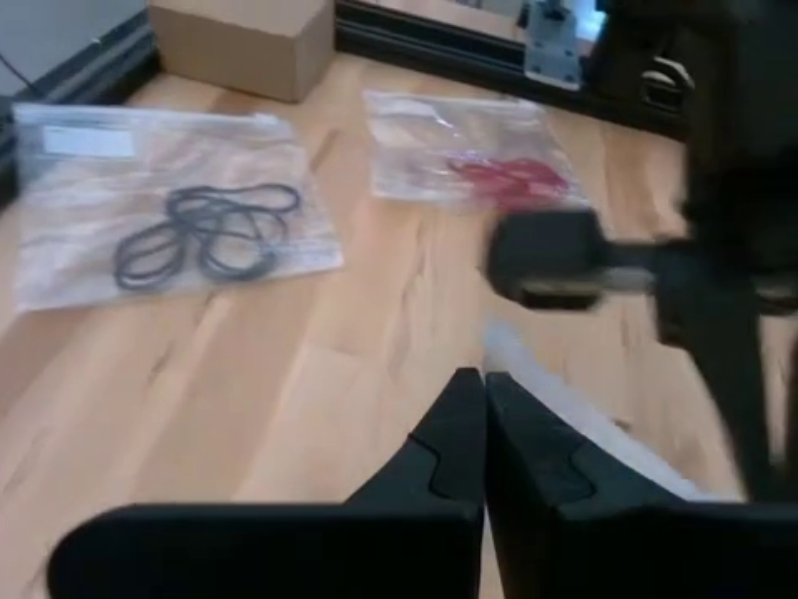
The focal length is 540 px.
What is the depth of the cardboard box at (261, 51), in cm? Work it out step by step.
Actual size ≈ 13.5 cm
Edges: (158, 51), (333, 51)
Size in pixels = 333 − 158 = 175 px
Distance from the camera = focal length × actual size / size in pixels = 540 × 13.5 / 175 = 41.7 cm
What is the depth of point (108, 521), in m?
0.03
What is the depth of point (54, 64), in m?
1.75
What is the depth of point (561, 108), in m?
0.49
